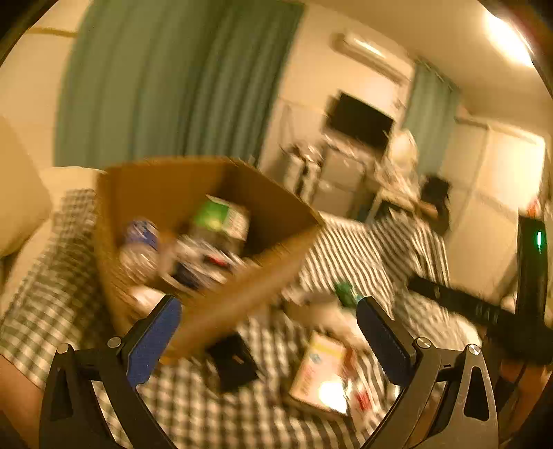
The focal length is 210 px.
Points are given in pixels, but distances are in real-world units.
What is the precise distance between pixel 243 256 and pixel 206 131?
2.02 metres

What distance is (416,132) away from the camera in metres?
1.85

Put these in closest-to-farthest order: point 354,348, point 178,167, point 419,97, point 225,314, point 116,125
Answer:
point 225,314, point 354,348, point 178,167, point 116,125, point 419,97

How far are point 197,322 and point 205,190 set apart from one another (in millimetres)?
284

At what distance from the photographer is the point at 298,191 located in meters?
1.86

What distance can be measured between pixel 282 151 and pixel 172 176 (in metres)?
1.92

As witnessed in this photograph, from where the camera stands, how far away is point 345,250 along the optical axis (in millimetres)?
548

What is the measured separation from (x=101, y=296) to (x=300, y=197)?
179.3cm

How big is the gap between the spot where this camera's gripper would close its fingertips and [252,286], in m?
0.07

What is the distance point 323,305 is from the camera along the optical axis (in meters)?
0.29

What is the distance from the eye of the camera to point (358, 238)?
0.61 m

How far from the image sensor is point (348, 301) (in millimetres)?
361

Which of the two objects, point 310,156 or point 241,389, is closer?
point 241,389

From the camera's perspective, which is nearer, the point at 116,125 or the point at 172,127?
the point at 116,125

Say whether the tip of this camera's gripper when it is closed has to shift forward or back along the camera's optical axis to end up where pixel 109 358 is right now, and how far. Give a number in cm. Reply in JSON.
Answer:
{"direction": "back", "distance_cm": 8.1}

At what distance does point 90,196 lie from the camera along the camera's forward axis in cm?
33.2

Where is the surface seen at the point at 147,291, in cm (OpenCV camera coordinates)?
(-14.9, 6.8, 22.6)

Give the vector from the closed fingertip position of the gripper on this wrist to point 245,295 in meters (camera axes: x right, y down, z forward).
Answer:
(-0.022, 0.022, 0.069)

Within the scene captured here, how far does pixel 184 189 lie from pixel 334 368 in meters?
0.36

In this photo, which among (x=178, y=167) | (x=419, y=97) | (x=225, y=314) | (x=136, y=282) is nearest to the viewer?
(x=225, y=314)

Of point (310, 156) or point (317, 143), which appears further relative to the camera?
point (317, 143)

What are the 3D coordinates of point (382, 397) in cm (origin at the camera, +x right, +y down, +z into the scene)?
(16.9, 24.0, 21.5)

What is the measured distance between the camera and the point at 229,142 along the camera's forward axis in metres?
2.04

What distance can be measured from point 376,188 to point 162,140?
2.13m

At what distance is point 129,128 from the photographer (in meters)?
1.02

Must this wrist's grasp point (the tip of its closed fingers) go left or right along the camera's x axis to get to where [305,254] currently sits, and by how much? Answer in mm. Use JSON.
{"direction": "right", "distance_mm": 48}

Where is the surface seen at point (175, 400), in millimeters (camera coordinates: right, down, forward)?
(-103, 180, 165)
